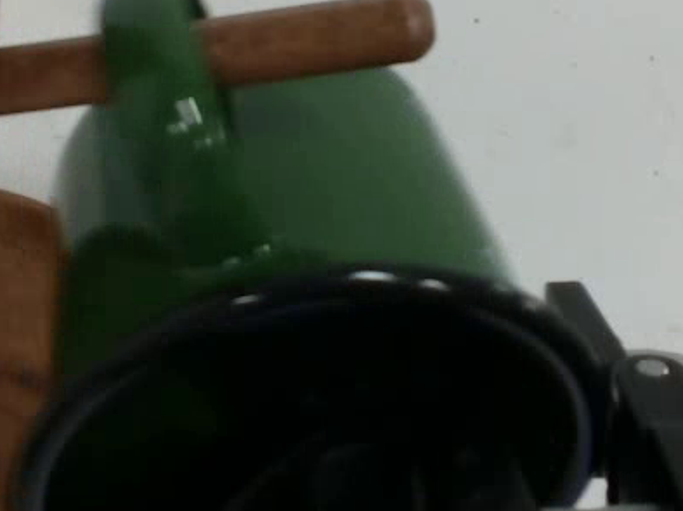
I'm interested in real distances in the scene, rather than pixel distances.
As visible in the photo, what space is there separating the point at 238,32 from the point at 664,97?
1.059ft

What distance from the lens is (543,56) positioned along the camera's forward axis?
42.9cm

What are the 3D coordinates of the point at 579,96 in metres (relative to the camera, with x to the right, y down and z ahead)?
(0.095, -0.064, 0.420)

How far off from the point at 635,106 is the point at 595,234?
82mm

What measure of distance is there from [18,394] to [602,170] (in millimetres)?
236

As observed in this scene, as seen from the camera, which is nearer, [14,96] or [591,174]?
[14,96]

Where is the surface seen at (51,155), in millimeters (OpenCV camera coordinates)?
(-87, -30, 315)

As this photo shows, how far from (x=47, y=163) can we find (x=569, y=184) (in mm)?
186

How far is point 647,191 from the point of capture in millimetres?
397

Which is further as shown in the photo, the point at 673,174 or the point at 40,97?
the point at 673,174

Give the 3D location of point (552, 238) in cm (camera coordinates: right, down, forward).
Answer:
(7.3, -0.6, 36.3)

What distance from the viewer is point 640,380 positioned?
0.476 ft

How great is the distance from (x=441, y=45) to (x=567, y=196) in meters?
0.081

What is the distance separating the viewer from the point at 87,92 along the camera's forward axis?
158 mm

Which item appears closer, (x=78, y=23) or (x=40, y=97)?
(x=40, y=97)

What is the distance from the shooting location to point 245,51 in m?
0.154

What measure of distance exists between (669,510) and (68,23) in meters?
0.289

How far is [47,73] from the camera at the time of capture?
0.156 meters

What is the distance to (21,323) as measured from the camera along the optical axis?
265 mm

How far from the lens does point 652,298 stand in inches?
14.22

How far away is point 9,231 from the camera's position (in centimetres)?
28.0
